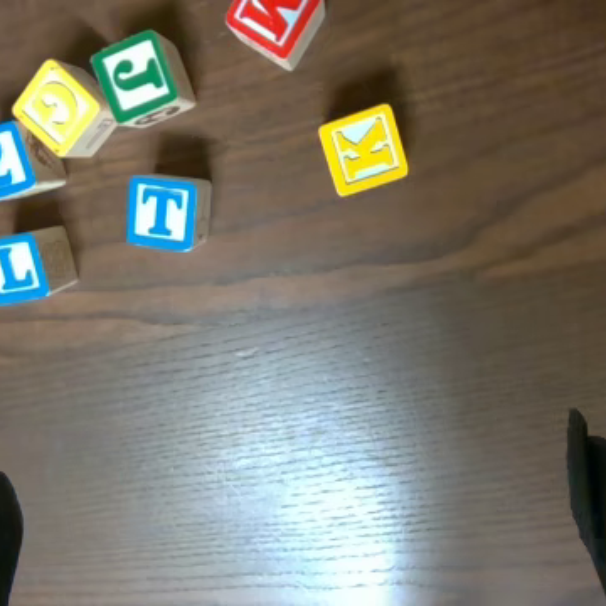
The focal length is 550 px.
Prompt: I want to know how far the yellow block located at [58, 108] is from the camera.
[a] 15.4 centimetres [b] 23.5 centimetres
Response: [b]

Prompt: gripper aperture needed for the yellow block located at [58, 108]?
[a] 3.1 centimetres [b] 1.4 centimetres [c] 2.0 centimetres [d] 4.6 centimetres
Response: [a]

